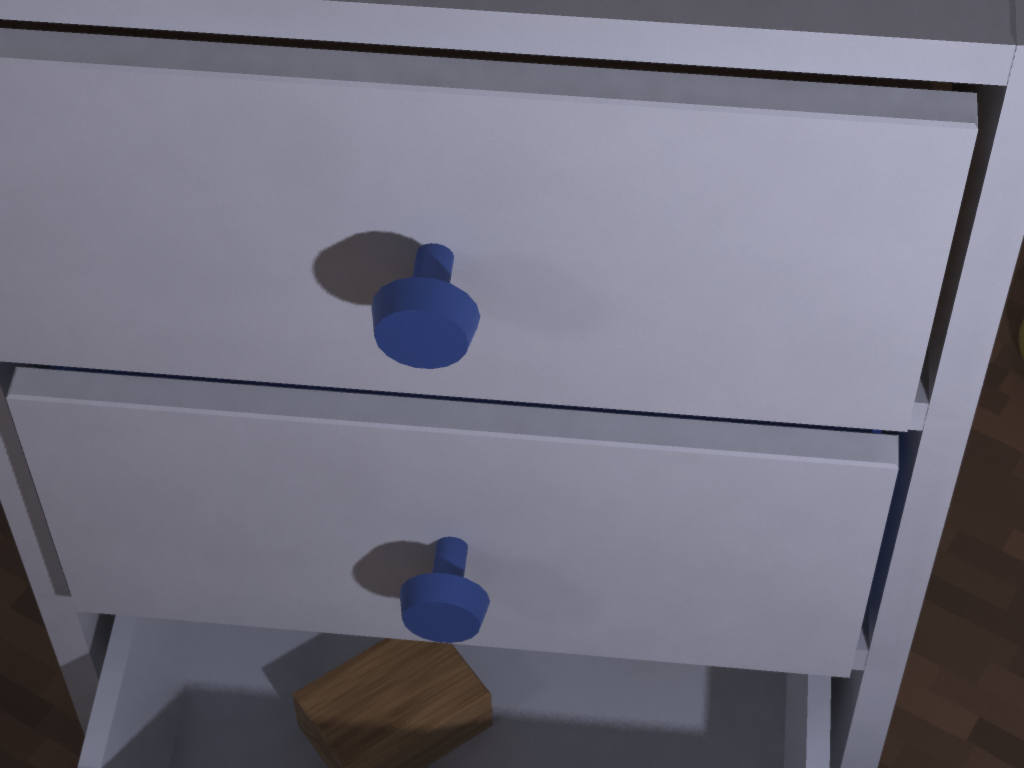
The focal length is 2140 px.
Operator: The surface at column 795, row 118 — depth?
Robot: 0.502m, roughly.
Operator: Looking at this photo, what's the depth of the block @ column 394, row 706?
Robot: Looks like 0.824m.
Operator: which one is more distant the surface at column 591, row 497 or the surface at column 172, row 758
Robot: The farther one is the surface at column 172, row 758.
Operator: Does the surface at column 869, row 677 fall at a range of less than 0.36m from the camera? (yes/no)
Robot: No.
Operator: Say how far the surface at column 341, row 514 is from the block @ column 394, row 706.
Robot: Close to 0.186m.
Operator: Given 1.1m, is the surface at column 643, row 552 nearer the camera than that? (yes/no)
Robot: Yes.
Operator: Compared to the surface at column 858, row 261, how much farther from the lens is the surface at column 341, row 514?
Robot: By about 0.118m.
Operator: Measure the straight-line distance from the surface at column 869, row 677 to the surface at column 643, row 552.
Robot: Close to 0.116m.
